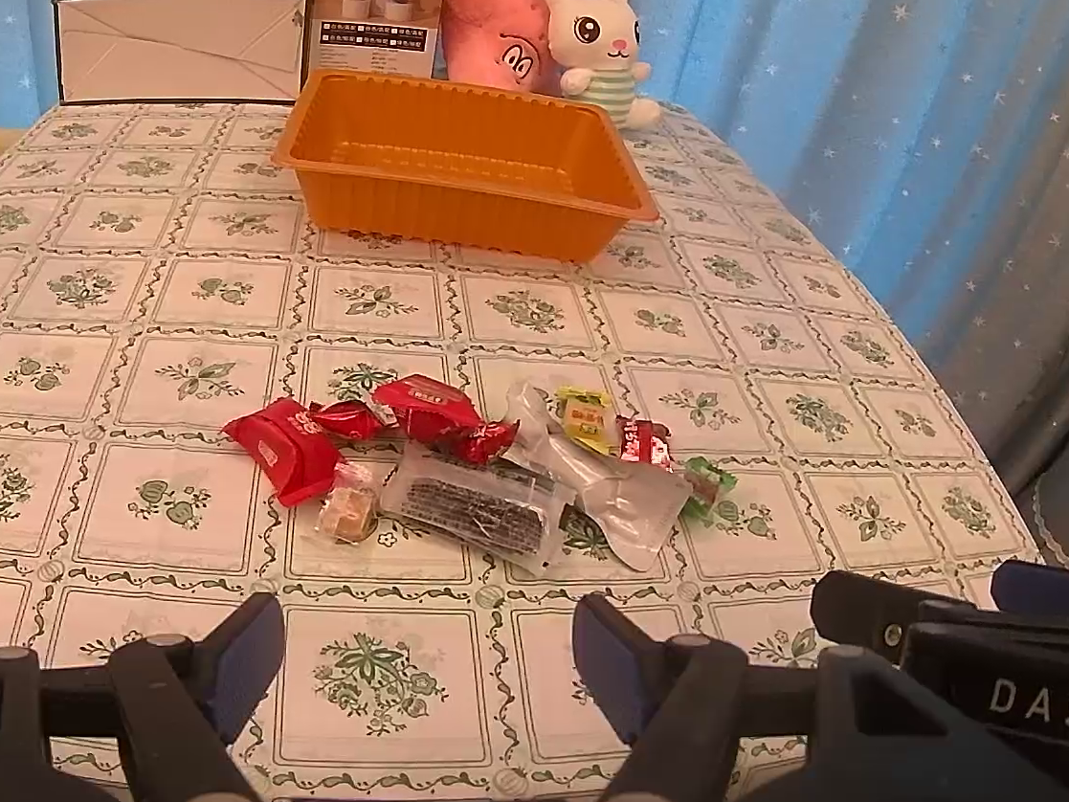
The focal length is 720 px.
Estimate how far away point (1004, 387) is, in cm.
102.6
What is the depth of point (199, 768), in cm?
6.6
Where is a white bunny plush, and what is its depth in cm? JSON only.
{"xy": [593, 33], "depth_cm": 65.4}
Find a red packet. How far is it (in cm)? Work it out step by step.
Pixel: (280, 435)
Endpoints: (258, 411), (322, 493)
Span in pixels = √((322 - 258)² + (493 - 411)²) = 104 px
Physical span ≈ 5.1 cm
Distance = focal length · physical span / span in pixels = 720 · 5.1 / 104 = 35.3 cm
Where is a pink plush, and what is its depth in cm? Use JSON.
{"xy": [493, 8], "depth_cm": 66.9}
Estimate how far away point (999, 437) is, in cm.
109.2
